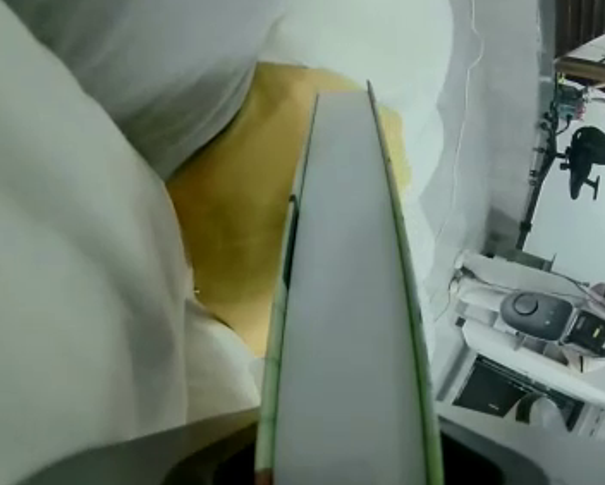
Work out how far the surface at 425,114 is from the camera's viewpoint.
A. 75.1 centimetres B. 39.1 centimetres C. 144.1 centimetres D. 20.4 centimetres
B
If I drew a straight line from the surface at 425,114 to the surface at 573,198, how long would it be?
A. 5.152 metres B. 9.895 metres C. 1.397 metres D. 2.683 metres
D
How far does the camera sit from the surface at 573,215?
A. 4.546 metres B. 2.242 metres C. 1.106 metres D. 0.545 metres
B
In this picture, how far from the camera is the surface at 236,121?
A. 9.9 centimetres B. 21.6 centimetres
B
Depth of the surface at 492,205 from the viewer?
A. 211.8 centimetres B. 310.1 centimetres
A
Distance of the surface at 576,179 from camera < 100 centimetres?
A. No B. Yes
A
